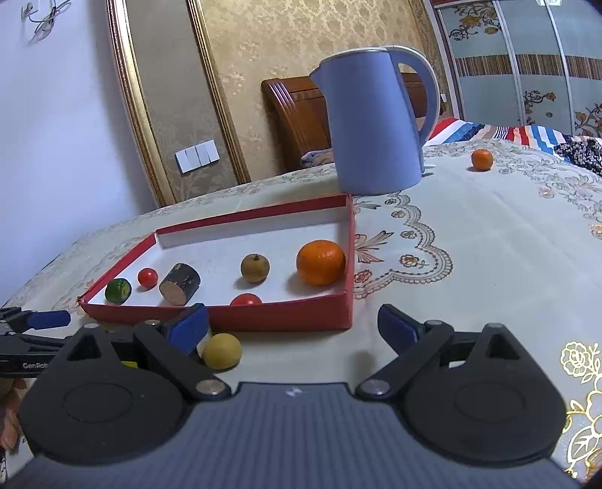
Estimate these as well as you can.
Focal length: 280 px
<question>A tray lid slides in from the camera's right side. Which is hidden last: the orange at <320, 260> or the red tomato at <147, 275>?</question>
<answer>The red tomato.</answer>
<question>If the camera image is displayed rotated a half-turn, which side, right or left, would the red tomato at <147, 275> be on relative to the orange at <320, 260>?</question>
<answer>Right.</answer>
